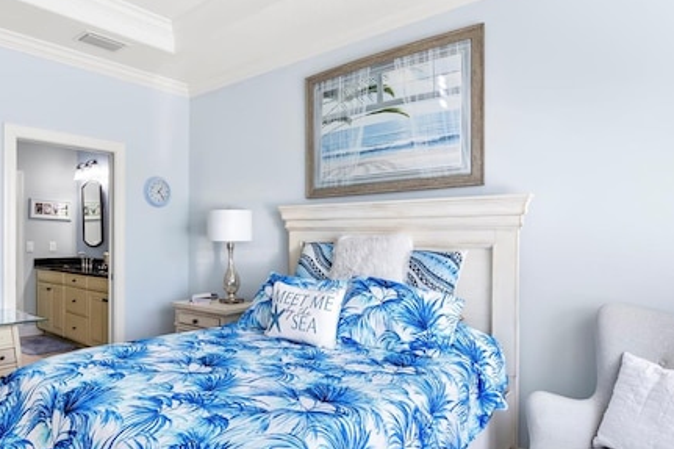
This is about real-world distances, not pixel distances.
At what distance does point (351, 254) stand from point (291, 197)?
37.3 inches

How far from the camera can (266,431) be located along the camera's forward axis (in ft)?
4.03

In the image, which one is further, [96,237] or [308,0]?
[96,237]

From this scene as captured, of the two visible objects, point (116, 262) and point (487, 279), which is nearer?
point (487, 279)

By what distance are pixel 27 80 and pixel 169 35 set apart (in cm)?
111

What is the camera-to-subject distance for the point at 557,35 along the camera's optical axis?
258 cm

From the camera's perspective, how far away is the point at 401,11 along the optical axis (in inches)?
121

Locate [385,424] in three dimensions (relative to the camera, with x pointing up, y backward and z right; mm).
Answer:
(-621, -1472, 142)

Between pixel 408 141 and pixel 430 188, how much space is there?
0.33 metres

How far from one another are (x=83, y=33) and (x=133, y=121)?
0.90 metres

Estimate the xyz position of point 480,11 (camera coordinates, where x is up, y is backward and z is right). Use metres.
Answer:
(1.20, -2.80, 0.79)

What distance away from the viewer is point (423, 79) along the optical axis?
9.70 feet

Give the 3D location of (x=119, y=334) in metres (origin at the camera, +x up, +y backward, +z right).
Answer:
(-0.94, -3.76, -1.86)

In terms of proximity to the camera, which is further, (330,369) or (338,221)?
(338,221)

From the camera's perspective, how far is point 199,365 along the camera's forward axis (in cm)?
187

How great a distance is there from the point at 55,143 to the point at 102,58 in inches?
31.1

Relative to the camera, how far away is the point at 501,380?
92.5 inches

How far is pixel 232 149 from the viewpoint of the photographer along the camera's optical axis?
13.2ft

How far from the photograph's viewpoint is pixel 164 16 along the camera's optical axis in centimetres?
339

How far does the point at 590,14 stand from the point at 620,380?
1.71 metres

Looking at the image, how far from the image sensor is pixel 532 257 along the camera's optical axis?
2.62m

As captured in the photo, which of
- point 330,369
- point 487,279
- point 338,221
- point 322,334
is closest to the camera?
point 330,369

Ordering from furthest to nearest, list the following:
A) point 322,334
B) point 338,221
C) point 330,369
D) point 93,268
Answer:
point 93,268 → point 338,221 → point 322,334 → point 330,369
